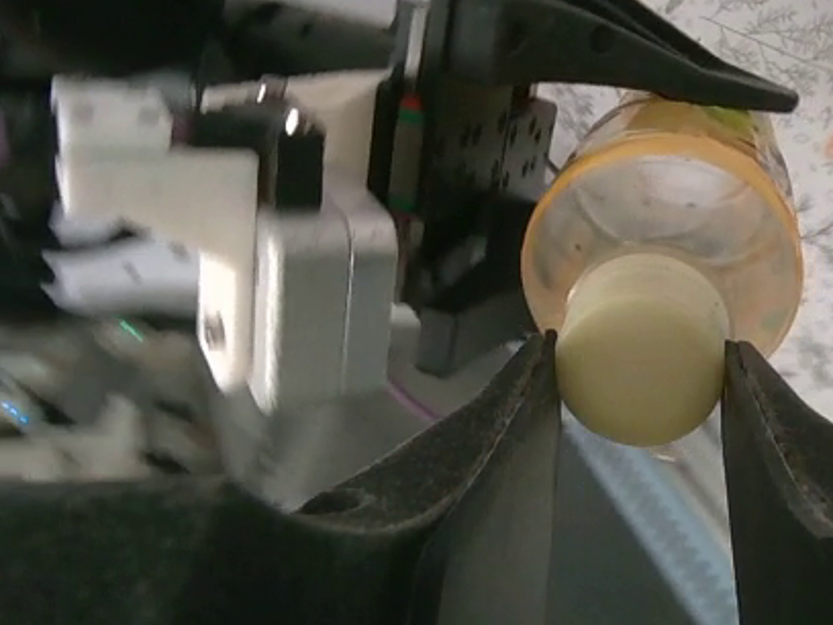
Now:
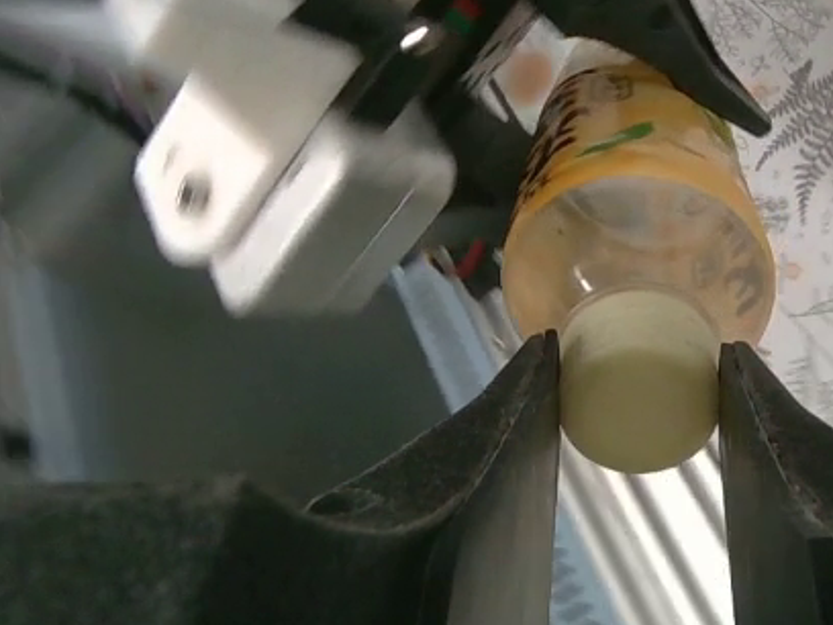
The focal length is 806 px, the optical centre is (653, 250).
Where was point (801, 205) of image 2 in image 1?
out of view
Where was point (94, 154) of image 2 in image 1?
hidden
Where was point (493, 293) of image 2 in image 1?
hidden
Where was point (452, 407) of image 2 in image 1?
[641, 534]
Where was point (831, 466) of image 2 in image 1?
on the gripper
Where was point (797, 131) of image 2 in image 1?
out of view
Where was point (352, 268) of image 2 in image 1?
moved
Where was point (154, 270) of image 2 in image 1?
hidden
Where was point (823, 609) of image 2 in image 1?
on the gripper
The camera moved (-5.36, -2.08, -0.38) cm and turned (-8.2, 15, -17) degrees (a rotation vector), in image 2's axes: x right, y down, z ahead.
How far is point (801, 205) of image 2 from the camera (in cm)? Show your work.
In image 1: out of view, so can't triangulate
Estimated depth ≈ 44.2 cm
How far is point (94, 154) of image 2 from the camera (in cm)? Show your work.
In image 1: hidden, so can't triangulate
Estimated depth ≈ 75.4 cm
